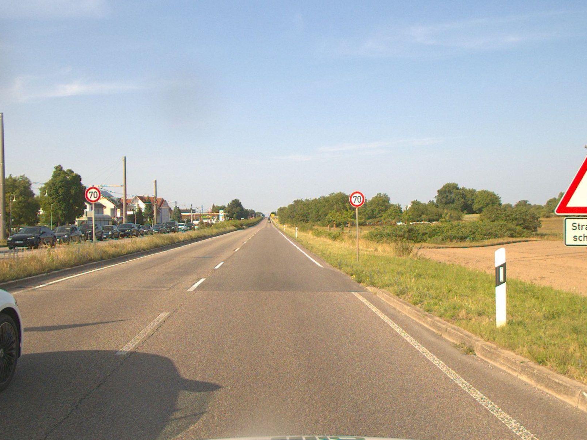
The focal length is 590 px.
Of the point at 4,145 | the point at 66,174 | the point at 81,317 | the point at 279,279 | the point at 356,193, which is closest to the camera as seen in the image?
the point at 81,317

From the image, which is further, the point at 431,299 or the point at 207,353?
the point at 431,299

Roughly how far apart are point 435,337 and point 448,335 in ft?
0.69

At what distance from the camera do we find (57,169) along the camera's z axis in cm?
6102

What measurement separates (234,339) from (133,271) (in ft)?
36.4

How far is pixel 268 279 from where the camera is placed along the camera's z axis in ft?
53.2

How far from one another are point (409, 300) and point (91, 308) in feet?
18.6

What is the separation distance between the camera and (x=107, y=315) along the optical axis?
9610mm

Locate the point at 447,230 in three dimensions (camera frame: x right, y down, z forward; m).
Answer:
(16.55, 1.07, 63.85)

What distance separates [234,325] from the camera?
29.1 feet

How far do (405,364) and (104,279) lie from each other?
1091 cm

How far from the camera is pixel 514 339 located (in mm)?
6992

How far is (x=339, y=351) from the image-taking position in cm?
712

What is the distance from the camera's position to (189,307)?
10.7 metres

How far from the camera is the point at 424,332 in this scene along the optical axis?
8.60 meters

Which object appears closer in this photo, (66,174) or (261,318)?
(261,318)

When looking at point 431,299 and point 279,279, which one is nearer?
point 431,299

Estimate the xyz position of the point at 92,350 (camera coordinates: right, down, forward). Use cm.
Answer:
(-242, 150, 709)

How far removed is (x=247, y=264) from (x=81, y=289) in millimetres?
8834

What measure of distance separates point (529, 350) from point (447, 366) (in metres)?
0.91

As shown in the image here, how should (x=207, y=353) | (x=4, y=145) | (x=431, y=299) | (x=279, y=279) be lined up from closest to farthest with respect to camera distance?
1. (x=207, y=353)
2. (x=431, y=299)
3. (x=279, y=279)
4. (x=4, y=145)

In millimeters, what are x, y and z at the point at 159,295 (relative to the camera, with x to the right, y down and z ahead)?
(-2793, 1503, 12281)

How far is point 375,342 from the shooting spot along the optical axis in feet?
25.6
